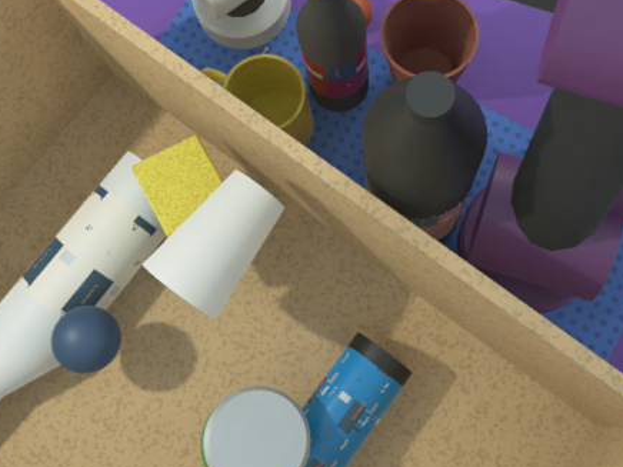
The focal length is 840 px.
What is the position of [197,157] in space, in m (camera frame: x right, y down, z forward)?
(-0.097, -0.065, 0.724)

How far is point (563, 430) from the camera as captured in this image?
0.753 metres

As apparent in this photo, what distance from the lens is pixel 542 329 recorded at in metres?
0.560

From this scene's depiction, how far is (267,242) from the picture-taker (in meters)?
0.811

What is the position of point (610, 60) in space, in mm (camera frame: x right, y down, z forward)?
(159, -92, 431)

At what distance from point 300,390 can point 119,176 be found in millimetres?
254

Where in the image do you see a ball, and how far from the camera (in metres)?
[86,339], 0.704 metres

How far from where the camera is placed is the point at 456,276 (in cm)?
57.3

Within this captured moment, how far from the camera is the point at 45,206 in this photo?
0.837 metres

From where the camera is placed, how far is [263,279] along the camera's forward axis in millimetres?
804

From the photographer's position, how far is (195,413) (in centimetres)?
78.5

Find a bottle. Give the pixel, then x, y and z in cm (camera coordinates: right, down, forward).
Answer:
[425, 150], at (7.4, -5.4, 53.9)

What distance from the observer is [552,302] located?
744mm
